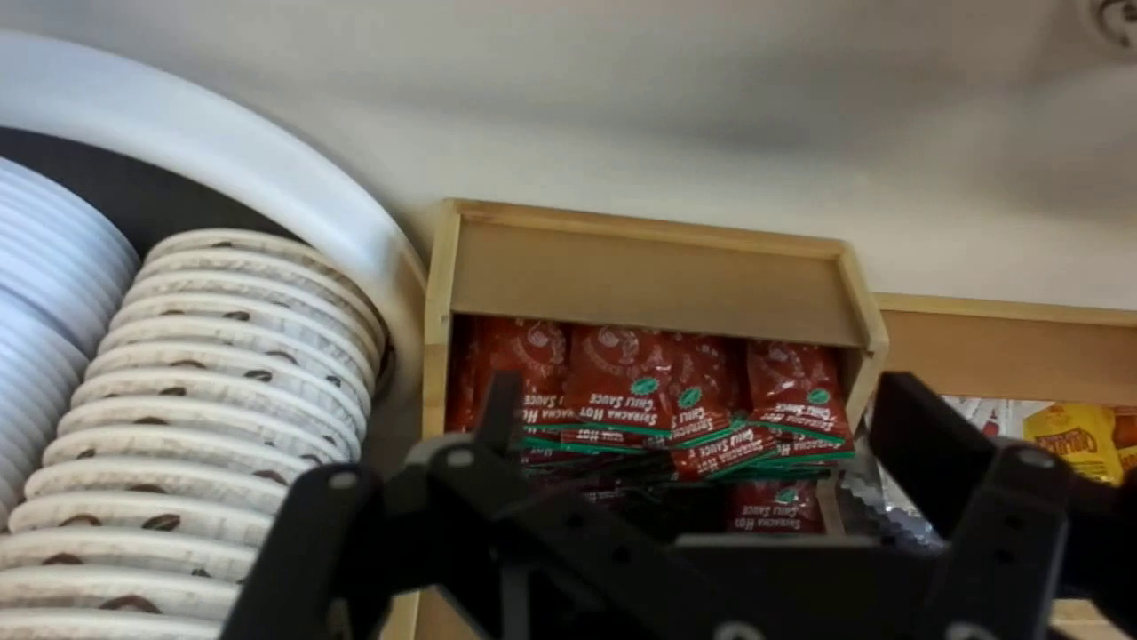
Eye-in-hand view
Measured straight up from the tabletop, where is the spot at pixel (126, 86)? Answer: About 2.0 centimeters
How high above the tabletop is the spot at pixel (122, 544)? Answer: About 13.0 centimeters
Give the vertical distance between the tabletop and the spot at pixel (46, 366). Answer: About 7.6 centimeters
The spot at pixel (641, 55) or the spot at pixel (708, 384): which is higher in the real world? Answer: The spot at pixel (708, 384)
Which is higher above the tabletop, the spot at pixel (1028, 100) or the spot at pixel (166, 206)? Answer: The spot at pixel (166, 206)
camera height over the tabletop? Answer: About 18.1 centimeters
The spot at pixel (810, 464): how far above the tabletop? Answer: About 8.0 centimeters
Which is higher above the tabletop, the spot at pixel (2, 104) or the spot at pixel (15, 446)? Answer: The spot at pixel (15, 446)
